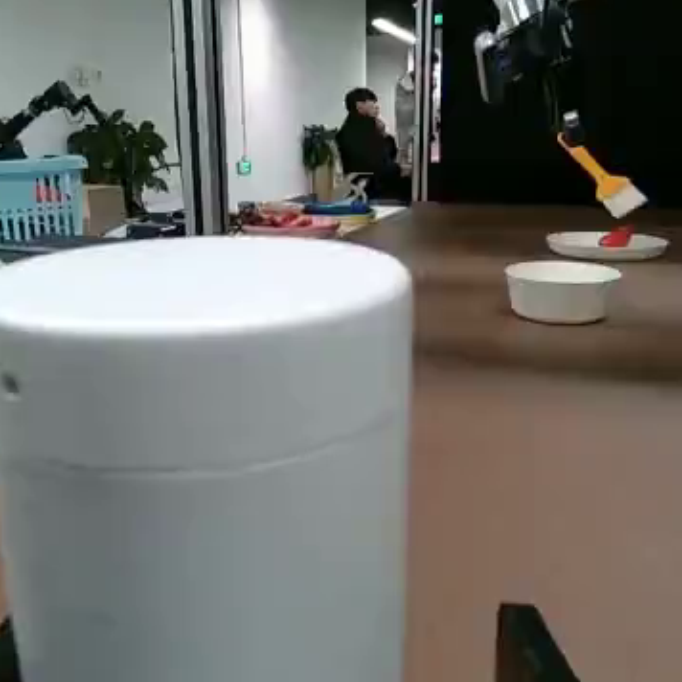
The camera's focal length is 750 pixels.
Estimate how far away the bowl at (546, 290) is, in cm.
73.5
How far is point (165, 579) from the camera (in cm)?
8.4
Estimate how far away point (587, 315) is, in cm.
75.0
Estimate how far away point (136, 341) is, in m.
0.076
